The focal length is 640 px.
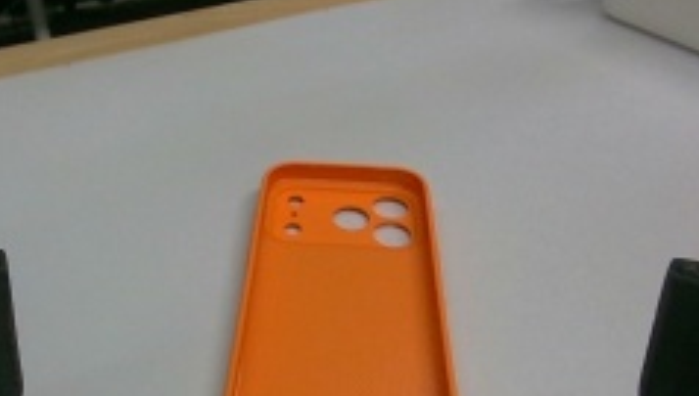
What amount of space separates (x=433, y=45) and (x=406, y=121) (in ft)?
0.360

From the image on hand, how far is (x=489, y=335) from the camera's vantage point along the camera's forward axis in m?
0.242

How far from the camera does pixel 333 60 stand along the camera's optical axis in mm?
428

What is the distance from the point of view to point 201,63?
415mm

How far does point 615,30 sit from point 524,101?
14.4 cm

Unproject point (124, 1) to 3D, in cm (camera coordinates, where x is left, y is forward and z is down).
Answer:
(73.8, 207.7, -64.5)

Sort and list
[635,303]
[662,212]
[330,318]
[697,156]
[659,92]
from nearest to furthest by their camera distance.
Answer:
[330,318] → [635,303] → [662,212] → [697,156] → [659,92]

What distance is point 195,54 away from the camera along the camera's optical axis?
1.396ft

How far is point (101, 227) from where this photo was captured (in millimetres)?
273

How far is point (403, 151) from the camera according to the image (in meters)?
0.344

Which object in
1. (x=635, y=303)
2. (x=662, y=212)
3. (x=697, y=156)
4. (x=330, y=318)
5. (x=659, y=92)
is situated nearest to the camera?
(x=330, y=318)

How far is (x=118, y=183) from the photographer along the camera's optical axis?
0.986 feet

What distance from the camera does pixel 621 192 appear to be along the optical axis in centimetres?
32.6

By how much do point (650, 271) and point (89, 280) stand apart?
9.13 inches

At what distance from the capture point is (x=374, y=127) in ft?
1.184

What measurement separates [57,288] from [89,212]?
5.0cm

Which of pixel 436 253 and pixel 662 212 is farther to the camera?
pixel 662 212

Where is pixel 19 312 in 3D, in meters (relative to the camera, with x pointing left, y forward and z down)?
(0.126, 0.228, 0.043)

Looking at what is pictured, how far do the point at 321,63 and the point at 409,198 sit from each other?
0.513 ft

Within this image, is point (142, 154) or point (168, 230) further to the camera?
point (142, 154)

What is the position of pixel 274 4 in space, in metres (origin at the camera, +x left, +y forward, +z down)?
(0.065, 0.556, -0.164)

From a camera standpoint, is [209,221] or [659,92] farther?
[659,92]

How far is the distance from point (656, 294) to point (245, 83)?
0.250 metres
